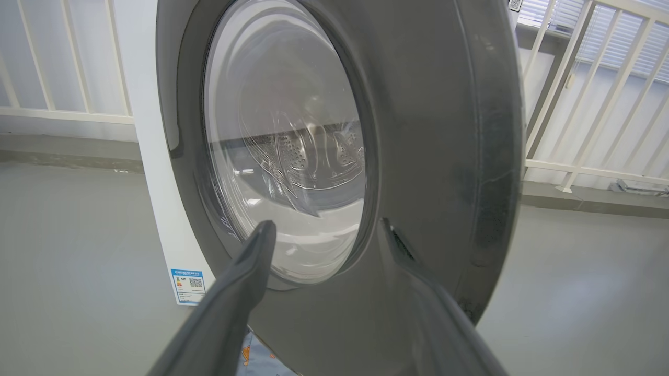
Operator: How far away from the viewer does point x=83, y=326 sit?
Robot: Approx. 529 millimeters
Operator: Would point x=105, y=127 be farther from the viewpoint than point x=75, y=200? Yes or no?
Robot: Yes
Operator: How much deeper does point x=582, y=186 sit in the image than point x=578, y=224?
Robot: Approx. 192 millimeters
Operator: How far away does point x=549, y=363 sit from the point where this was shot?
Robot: Approx. 579 millimeters
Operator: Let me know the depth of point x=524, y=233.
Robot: Approx. 1119 millimeters
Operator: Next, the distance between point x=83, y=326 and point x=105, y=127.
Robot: Approx. 1119 millimeters
